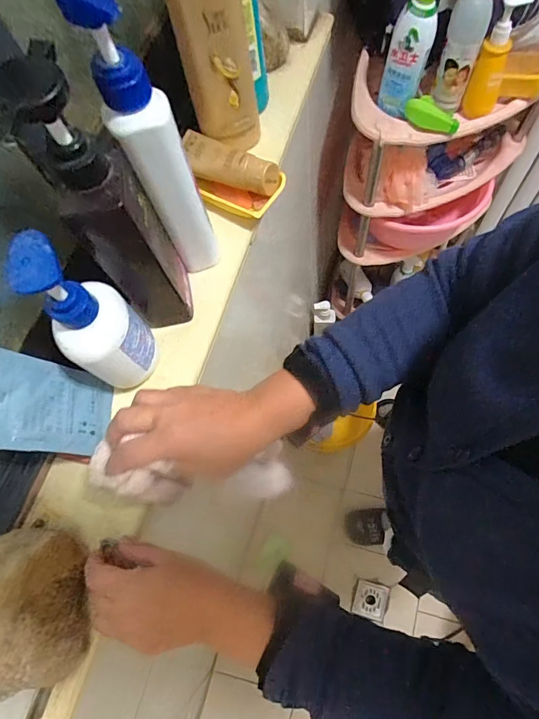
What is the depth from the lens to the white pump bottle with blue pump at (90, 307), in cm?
34.0
